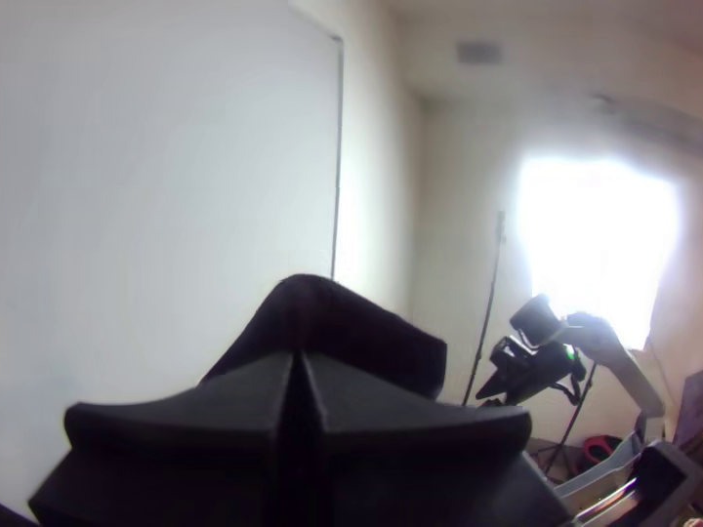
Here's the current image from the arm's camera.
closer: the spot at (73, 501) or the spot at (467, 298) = the spot at (73, 501)
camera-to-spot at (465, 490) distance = 1.5 in
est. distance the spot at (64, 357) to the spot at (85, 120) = 17.0 in
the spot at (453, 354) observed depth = 77.3 in
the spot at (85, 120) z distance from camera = 15.7 in
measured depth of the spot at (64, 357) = 16.8 in
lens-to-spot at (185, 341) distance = 26.9 in
